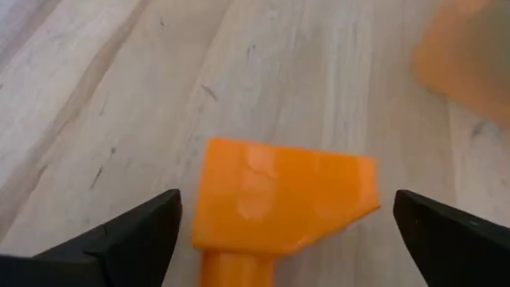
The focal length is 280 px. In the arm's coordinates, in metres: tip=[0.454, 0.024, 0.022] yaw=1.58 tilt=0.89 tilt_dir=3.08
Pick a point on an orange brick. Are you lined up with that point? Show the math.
Orange brick: at (280, 204)
Going straight down, the gripper lands at: (291, 202)
Offset right in the image ≈ -0.007 m
Offset up in the image ≈ -0.008 m
Image right, in the arm's axes = (cos(yaw), sin(yaw)) = (cos(1.58), sin(1.58)) = (-0.009, 1.000)
Image up, in the arm's axes = (-sin(yaw), cos(yaw)) = (-1.000, -0.009)
Move = offset right × image right + offset up × image up = -0.007 × (-0.009, 1.000) + (-0.008) × (-1.000, -0.009) = (0.008, -0.007) m
Goal = tip + move = (0.454, 0.024) + (0.008, -0.007) = (0.462, 0.017) m
Distance to move = √(0.008² + (-0.007)²) = 0.011 m
Lined up (within 0.02 m)? 0.011 < 0.02, so yes
